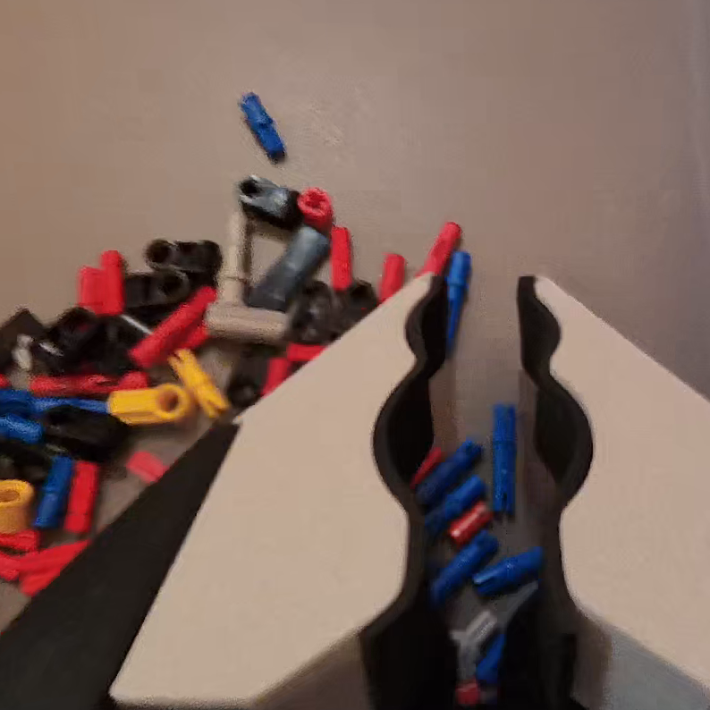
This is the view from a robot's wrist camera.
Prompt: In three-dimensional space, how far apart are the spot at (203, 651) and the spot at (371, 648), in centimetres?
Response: 1.6 centimetres

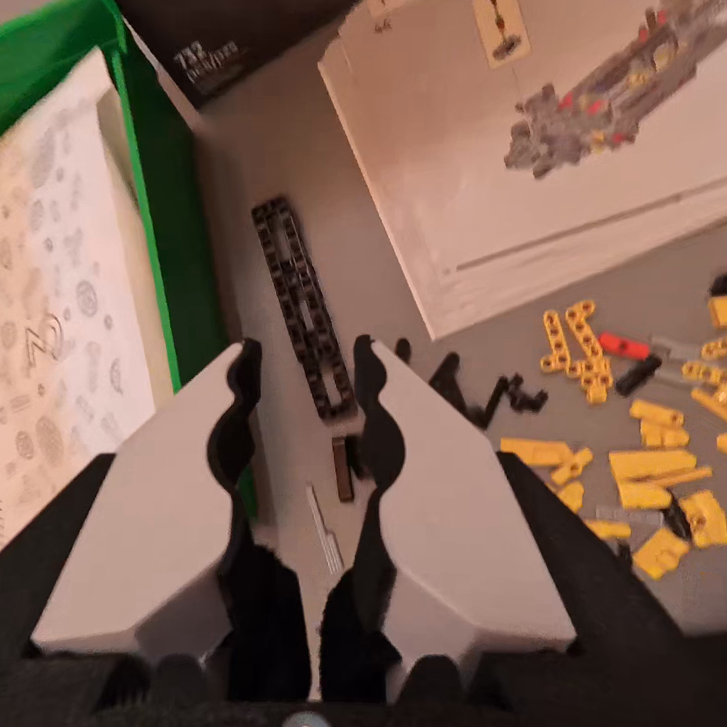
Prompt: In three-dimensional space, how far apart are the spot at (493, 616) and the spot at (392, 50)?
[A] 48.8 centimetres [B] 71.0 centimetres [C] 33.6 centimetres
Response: [C] 33.6 centimetres

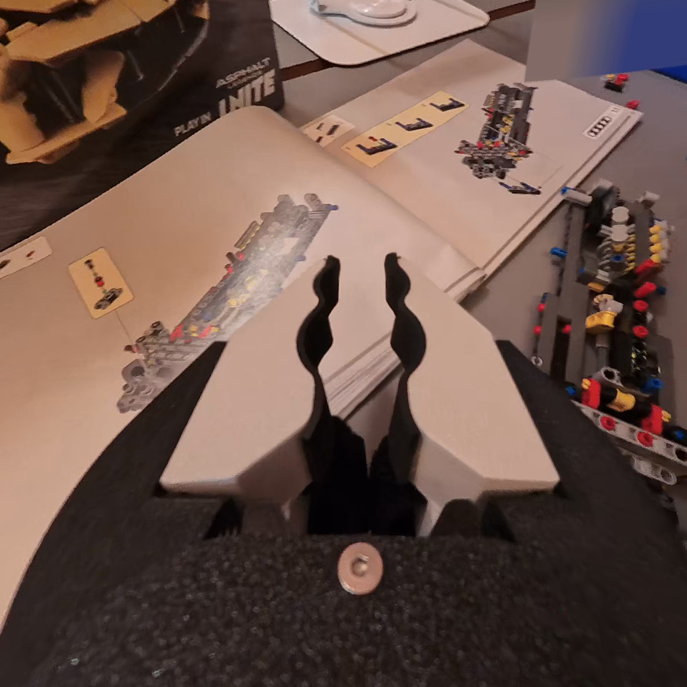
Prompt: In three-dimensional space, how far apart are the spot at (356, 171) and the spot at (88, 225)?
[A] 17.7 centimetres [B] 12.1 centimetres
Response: [A] 17.7 centimetres

